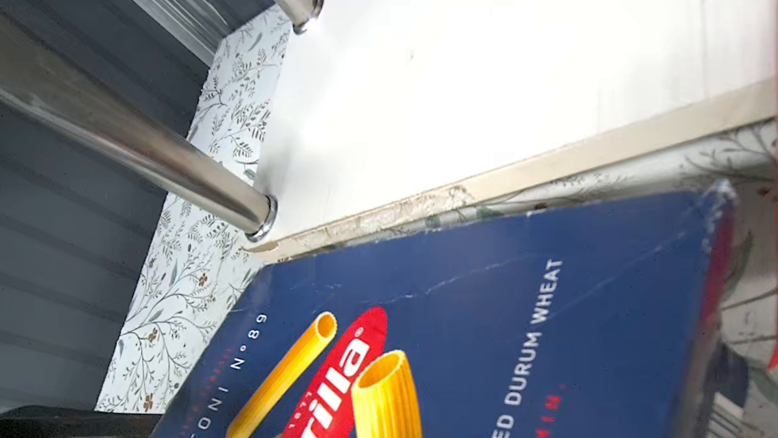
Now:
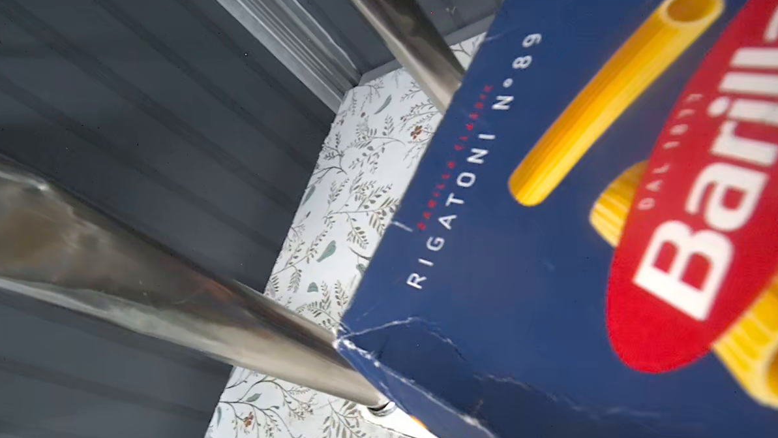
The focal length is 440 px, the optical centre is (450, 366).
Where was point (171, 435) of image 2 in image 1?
[71, 382]
